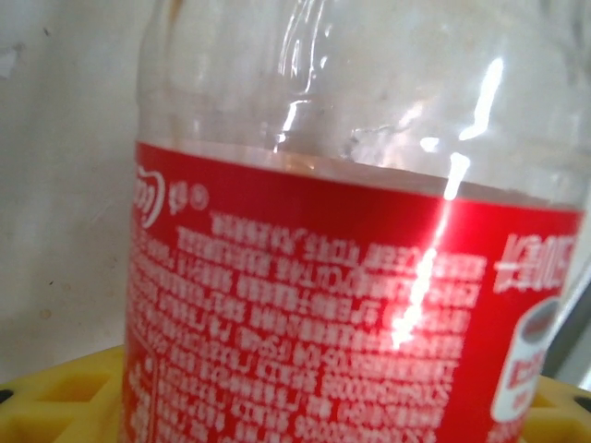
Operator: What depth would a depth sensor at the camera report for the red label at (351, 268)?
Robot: 0.042 meters
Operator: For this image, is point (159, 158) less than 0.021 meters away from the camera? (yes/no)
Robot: No
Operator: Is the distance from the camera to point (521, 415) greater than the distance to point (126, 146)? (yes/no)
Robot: No
